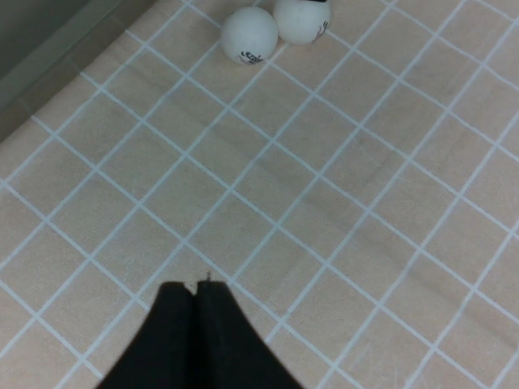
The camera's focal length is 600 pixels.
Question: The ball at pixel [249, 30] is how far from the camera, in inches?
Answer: 15.5 in

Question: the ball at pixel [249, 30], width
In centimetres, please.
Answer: 3.8 cm

